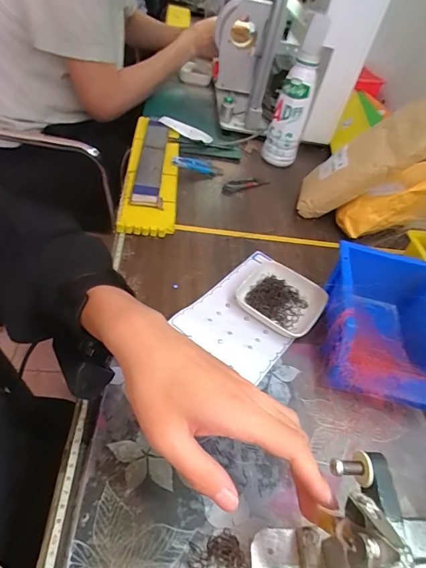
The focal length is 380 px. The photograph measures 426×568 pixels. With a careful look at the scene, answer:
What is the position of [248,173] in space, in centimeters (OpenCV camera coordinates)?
(6.7, -20.9, 71.1)

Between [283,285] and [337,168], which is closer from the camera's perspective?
[283,285]

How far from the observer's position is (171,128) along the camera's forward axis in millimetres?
721

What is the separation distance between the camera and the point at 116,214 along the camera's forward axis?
0.55m

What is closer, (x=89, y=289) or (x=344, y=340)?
(x=89, y=289)

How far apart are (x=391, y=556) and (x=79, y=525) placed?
22.1 cm

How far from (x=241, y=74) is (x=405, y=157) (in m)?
0.52

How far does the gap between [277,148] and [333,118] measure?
0.45m

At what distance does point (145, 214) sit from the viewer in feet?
1.80

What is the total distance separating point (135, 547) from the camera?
28.1 centimetres

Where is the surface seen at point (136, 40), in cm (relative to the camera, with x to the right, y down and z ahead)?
(-21.8, -69.2, 106.7)

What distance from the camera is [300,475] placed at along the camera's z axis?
22.7 cm

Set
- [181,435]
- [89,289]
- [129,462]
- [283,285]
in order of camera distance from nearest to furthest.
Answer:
[181,435] → [89,289] → [129,462] → [283,285]

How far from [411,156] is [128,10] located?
0.89 meters

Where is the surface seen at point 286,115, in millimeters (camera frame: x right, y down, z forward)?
(135, -311, 693)

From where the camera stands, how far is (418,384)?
1.239ft

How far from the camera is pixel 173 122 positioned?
72.7 centimetres

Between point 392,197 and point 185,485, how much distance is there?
488mm

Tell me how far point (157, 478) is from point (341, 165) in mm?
524

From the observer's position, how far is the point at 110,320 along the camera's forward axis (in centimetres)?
26.4

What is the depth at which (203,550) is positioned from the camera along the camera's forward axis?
287mm

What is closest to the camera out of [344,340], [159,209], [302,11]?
[344,340]

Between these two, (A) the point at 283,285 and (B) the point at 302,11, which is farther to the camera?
(B) the point at 302,11
